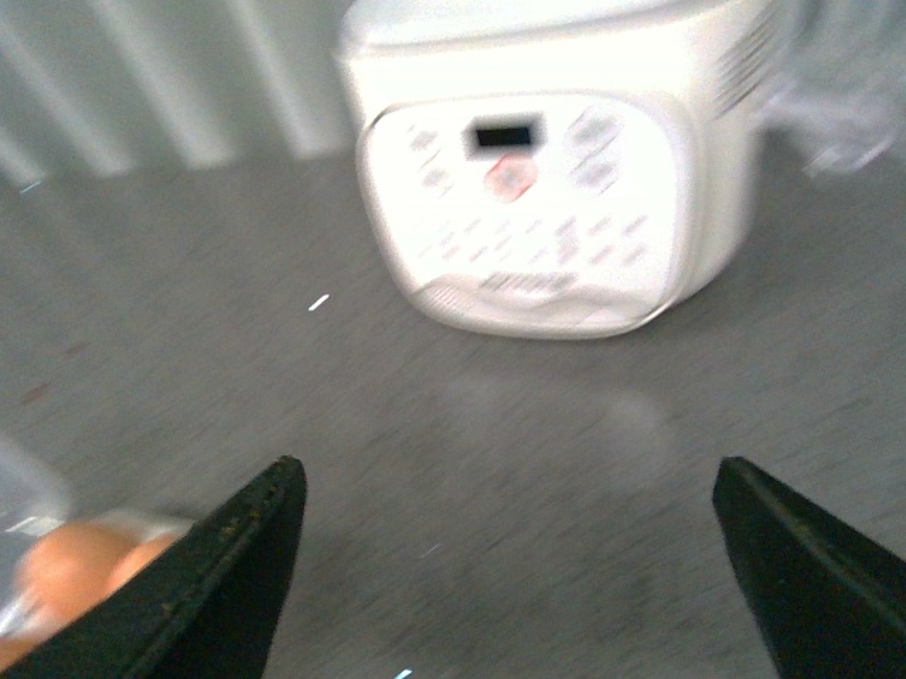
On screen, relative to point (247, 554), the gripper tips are higher.
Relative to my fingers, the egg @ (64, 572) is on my left.
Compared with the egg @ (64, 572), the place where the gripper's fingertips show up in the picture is higher.
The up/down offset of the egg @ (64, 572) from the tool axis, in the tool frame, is 6.0 inches down.
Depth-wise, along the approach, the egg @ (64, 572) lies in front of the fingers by 3.8 inches.
